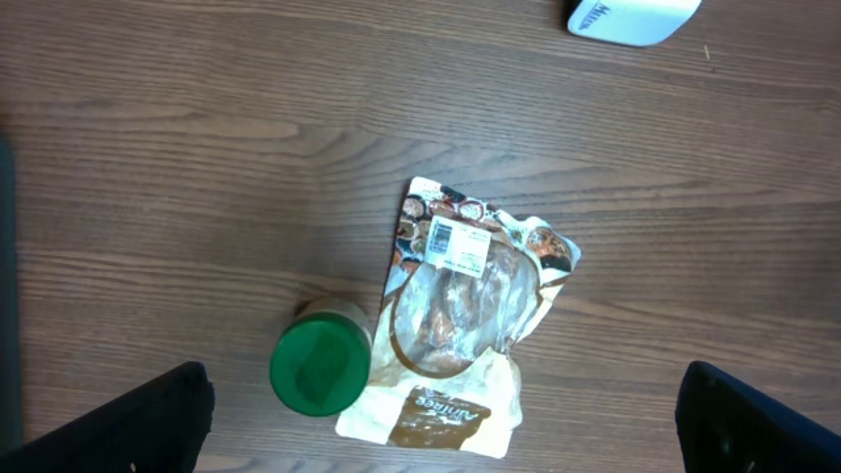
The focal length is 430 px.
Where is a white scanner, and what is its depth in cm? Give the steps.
Location: (626, 21)
Edge pixels: (568, 22), (683, 22)
Span in the image = 683 - 568 = 115 px
Actual span: about 8.9 cm
Depth = focal length * actual span / span in the image = 430 * 8.9 / 115 = 33.3 cm
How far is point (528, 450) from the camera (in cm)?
38.7
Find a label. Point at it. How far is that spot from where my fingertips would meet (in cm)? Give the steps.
Where the fingertips would meet: at (418, 388), depth: about 9.5 cm
Label: at (456, 242), depth: about 34.0 cm
Forward = object depth - fingertip depth = 34.0 - 9.5 = 24.5 cm
Right of the fingertips: about 2.8 cm
Down from the fingertips: about -3.0 cm
Total distance = sqrt(forward^2 + right^2 + down^2) = sqrt(24.5^2 + 2.8^2 + (-3.0)^2) = 24.8 cm
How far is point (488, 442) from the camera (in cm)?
37.6
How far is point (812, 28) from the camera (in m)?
0.40
